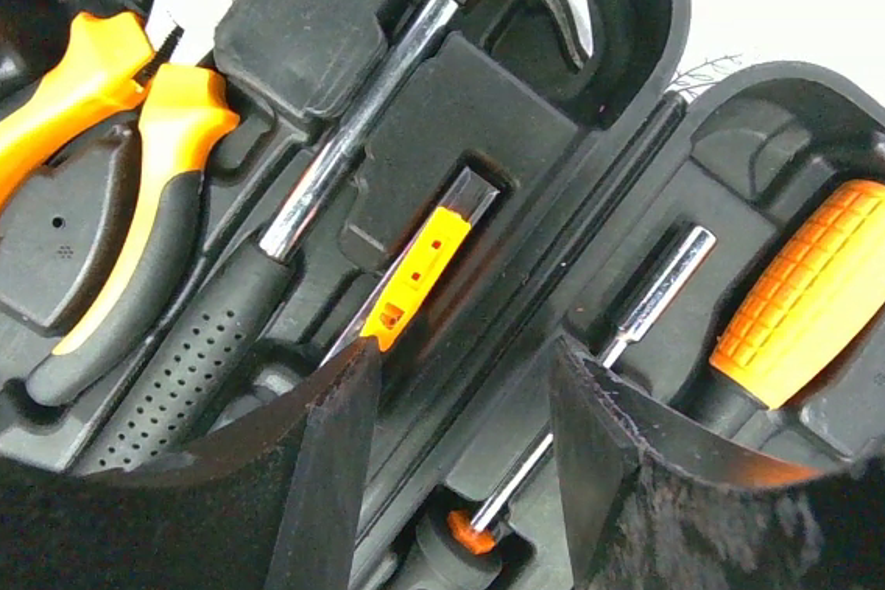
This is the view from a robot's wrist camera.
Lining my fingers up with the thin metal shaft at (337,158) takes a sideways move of 3.1cm to the left.
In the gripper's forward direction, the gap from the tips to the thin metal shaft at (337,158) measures 3.6cm.
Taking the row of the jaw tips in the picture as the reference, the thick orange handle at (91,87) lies above it.
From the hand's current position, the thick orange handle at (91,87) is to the left.
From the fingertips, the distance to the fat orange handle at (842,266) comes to 9.6cm.
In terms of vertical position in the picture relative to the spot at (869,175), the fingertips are further down.
